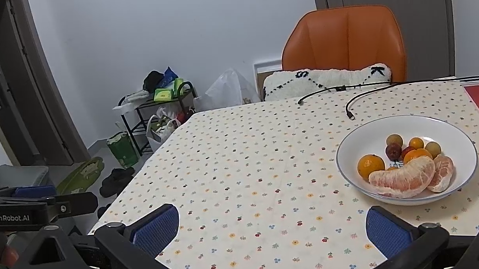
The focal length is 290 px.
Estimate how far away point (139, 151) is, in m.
2.310
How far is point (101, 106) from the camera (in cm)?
242.0
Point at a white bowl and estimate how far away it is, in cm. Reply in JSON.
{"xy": [368, 139], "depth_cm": 45.3}
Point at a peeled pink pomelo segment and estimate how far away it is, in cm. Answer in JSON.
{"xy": [407, 181], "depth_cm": 33.6}
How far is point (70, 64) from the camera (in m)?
2.250
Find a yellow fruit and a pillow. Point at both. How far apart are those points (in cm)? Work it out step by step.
Yellow fruit: at (370, 163), depth ~ 37.8 cm
Pillow: at (283, 84), depth ~ 104.1 cm
Difference across the image ~ 24.4 cm
Depth difference = 104.1 - 37.8 = 66.3 cm
Straight-line distance = sqrt(difference across the image**2 + depth difference**2) = sqrt(24.4**2 + 66.3**2) = 70.6 cm
